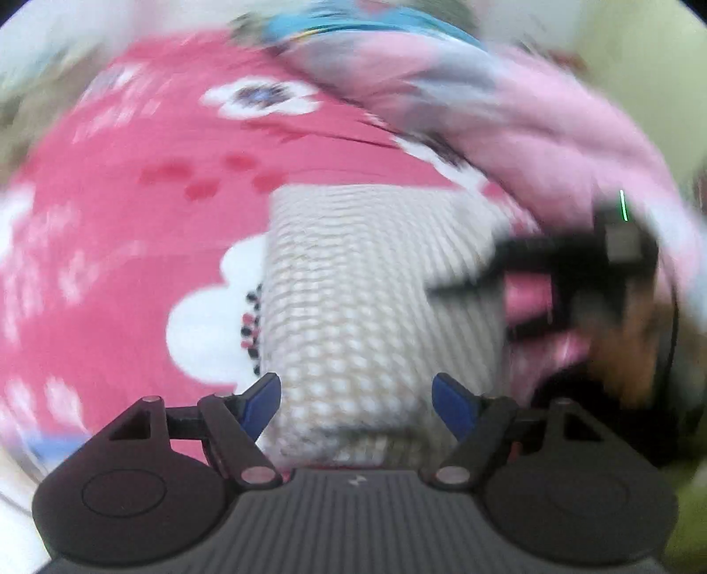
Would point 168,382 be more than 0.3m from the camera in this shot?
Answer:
No.
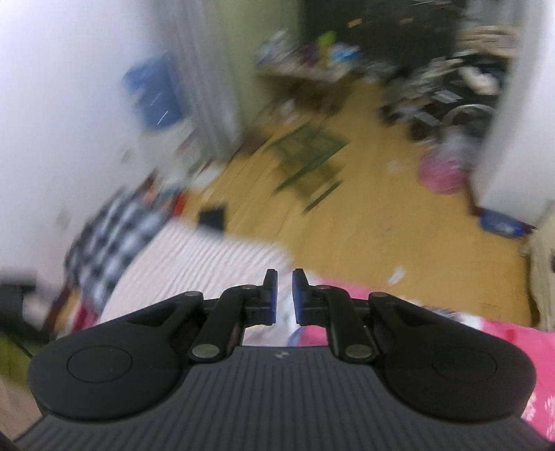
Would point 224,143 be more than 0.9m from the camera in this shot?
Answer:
Yes.
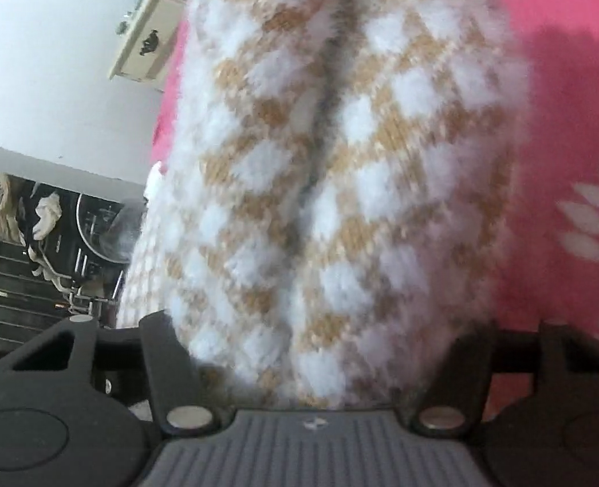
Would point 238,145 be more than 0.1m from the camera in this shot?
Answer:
No.
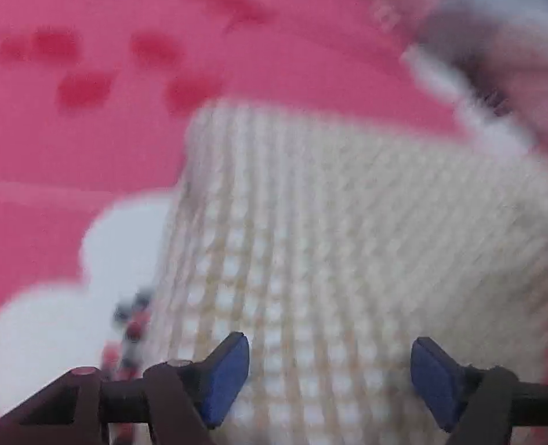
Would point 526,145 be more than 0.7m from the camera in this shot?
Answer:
No.
